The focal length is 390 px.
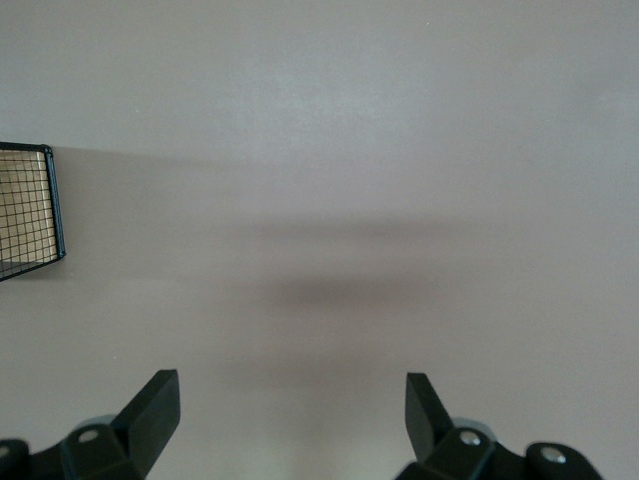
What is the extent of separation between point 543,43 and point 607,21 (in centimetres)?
7.9

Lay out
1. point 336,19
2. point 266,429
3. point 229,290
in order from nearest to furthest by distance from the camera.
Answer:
point 336,19, point 229,290, point 266,429

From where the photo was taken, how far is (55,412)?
59.1cm

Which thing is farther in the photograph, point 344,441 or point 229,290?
point 344,441

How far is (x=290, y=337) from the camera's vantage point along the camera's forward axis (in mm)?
564

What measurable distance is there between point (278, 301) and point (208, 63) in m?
0.33

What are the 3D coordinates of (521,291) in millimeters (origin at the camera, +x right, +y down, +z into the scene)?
(284, 71, 546)

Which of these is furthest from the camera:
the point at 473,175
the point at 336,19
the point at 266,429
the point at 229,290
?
the point at 266,429

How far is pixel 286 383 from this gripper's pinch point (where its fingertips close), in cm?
44.4

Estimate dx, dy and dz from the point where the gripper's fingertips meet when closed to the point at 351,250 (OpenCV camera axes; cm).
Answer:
(5.2, -4.7, 37.4)

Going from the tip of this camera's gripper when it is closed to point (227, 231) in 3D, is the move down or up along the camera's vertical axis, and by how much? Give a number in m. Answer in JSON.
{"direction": "up", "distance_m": 0.074}

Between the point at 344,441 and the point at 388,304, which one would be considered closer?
the point at 388,304

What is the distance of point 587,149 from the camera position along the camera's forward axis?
0.51 metres

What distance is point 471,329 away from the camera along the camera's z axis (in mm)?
558

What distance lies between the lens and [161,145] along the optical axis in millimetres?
514

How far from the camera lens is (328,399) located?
22.92 inches

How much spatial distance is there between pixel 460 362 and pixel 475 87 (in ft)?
1.26

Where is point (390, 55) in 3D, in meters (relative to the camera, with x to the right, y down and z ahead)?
(0.088, -0.236, 0.489)

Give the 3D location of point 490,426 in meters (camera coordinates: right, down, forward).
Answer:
(0.258, 0.283, 0.587)

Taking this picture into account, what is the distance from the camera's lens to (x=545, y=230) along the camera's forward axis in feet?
1.74

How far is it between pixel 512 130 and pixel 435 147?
0.336ft

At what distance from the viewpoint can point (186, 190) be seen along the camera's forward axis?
20.68 inches

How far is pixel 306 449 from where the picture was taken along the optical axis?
599mm

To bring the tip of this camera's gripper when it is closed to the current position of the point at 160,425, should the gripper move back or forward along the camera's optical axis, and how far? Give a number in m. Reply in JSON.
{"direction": "back", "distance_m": 0.031}

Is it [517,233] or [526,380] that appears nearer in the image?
[517,233]

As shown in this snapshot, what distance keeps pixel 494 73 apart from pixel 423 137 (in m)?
0.12

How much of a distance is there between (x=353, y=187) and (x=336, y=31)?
197mm
